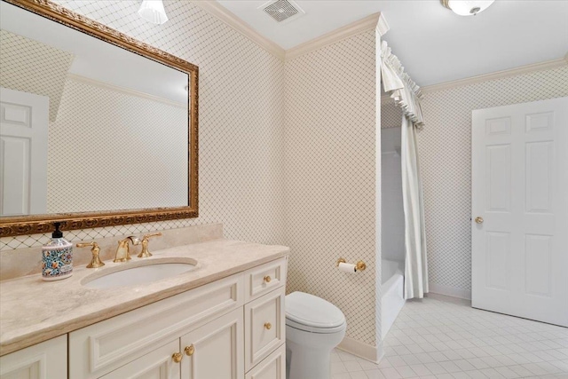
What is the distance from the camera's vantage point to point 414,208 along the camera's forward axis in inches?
106

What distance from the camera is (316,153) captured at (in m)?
2.12

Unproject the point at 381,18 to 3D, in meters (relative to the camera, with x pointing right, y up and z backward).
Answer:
(0.67, 1.18, -1.77)

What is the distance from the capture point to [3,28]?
96cm

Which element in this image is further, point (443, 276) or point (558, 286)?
point (443, 276)

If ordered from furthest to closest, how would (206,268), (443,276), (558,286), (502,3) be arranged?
1. (443,276)
2. (558,286)
3. (502,3)
4. (206,268)

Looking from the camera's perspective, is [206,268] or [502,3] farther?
[502,3]

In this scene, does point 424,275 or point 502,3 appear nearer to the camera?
point 502,3

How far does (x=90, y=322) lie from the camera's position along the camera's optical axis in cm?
65

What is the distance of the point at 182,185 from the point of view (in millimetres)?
1496

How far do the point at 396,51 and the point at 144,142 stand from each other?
2170mm

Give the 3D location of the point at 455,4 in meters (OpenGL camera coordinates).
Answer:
(1.08, 1.16, -1.62)

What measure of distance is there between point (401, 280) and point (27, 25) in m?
3.18

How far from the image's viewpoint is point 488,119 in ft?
8.55

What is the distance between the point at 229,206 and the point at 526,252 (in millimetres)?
2793

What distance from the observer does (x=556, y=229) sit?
7.57ft

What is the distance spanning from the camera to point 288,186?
7.50ft

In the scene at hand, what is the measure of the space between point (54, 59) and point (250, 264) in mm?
1191

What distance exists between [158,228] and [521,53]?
3319mm

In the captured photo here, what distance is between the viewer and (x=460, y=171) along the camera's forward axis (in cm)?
287

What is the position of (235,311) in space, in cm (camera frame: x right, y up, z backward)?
(-20, -51, -107)

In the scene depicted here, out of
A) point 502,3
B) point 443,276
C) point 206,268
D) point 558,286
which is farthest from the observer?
point 443,276

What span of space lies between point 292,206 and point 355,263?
70 cm
